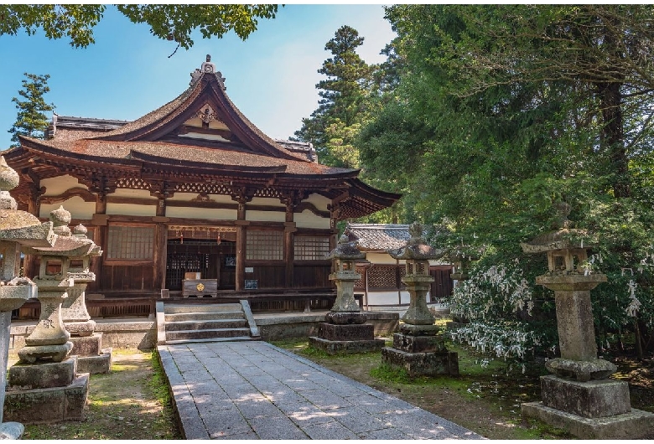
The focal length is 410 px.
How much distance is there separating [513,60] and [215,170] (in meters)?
8.42

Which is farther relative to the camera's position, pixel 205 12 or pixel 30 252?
pixel 205 12

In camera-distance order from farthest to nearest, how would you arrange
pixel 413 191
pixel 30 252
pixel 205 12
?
pixel 413 191
pixel 205 12
pixel 30 252

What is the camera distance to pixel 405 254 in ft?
25.8

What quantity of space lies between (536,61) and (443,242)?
3.36 metres

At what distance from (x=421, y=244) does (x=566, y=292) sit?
296 cm

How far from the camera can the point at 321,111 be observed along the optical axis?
1422 inches

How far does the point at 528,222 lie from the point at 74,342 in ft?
26.3

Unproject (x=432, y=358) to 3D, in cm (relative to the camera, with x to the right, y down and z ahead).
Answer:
(185, 239, 718)

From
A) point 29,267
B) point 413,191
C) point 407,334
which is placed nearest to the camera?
point 407,334

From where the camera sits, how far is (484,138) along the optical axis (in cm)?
842

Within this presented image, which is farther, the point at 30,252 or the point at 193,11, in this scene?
the point at 193,11

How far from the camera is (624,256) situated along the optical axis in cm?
583

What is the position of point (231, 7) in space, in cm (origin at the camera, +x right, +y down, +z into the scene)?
(-140, -315, 603)

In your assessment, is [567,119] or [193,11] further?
[567,119]

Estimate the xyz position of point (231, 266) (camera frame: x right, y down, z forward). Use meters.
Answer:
(-4.52, 2.13, 19.44)

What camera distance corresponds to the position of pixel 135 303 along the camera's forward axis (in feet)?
38.9

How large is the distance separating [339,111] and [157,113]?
20.9m

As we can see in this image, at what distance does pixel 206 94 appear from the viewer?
14602 mm

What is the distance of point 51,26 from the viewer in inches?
262

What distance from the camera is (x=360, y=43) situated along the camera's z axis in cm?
3484

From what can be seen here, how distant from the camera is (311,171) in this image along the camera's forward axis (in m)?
14.5

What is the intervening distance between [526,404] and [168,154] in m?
11.4
